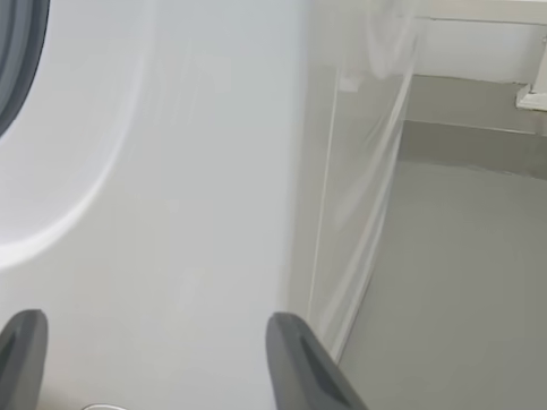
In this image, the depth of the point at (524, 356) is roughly 65.9 cm.
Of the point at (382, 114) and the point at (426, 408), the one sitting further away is the point at (426, 408).
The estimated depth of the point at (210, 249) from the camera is 28.8 cm.
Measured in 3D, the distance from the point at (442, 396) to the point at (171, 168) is 44.7 cm.
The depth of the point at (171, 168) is 27.2 cm.
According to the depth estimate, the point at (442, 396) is 59.8 cm from the camera.
